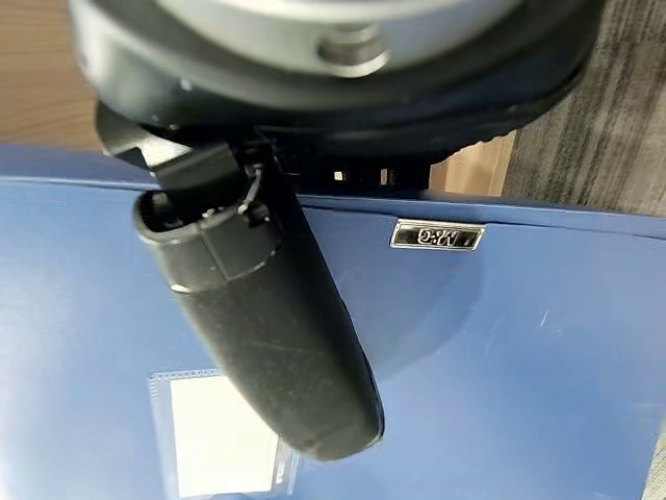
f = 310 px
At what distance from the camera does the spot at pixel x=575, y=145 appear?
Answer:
About 565 mm.
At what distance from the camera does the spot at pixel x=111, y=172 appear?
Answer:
About 79 mm.
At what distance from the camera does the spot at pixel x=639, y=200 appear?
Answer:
About 529 mm.
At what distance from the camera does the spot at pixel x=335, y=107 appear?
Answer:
About 44 mm.
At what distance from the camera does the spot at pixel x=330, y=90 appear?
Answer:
About 42 mm.
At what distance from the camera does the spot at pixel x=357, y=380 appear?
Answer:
About 64 mm.
